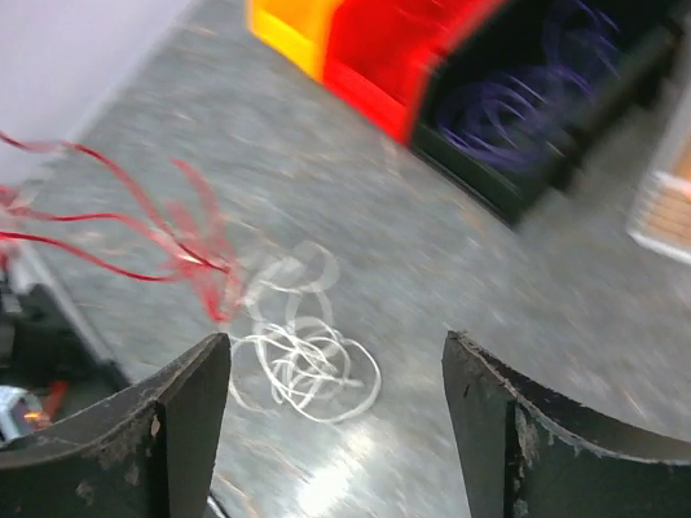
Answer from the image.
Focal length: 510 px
Q1. What lateral offset do the fingertips have to make up to be aligned with the black plastic bin located at [647, 5] in cm? Format: JSON Count right as positive.
A1. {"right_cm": 21.4}

Q2. How far do the arm's fingertips sit from the red plastic bin located at [400, 21] in cm? Format: JSON
A2. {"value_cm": 41.7}

Q3. What is the forward (approach-axis) distance from the jaw tips to the black plastic bin located at [647, 5] in cm? Format: JSON
A3. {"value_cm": 27.9}

